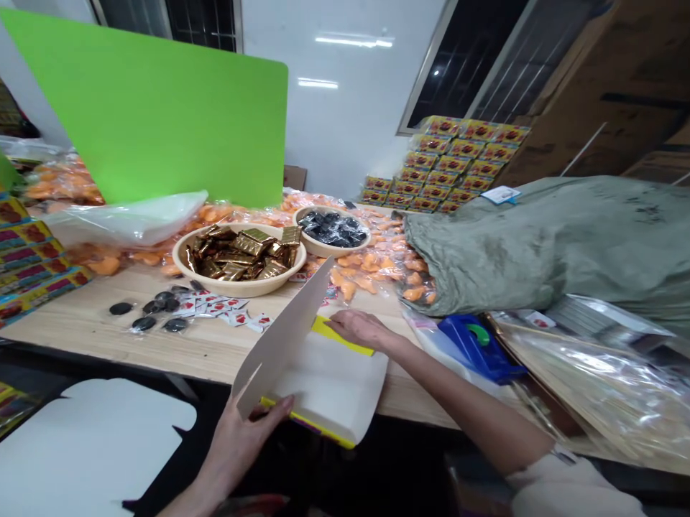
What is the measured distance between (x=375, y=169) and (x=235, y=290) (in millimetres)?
1905

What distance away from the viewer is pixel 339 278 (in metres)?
0.58

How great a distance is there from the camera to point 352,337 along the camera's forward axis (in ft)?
1.20

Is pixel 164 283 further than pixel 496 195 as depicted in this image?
No

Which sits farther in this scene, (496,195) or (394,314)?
(496,195)

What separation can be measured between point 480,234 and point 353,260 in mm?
430

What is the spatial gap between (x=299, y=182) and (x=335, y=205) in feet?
4.19

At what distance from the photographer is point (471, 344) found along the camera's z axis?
1.525 feet

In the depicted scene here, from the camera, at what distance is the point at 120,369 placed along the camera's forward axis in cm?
52.8

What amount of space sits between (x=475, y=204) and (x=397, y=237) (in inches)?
13.96

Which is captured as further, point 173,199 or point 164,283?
point 173,199

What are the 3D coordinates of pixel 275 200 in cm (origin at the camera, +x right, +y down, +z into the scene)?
(-27.5, -29.9, 84.8)

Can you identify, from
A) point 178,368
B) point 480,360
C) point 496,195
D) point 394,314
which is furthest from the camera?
point 496,195

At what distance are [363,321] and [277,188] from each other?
2.393ft

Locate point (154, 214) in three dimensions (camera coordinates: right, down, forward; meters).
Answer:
(-0.525, -0.162, 0.552)

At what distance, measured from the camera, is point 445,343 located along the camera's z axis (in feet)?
1.60

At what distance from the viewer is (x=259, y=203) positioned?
830mm

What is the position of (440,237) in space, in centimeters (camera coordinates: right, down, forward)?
(33.3, -9.8, 85.8)

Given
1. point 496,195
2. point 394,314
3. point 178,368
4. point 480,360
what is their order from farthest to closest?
1. point 496,195
2. point 394,314
3. point 480,360
4. point 178,368

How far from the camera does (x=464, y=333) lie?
478 mm

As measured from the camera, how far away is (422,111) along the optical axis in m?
1.81

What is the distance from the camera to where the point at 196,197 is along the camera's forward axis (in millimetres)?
614

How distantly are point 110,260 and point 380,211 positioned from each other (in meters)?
1.06
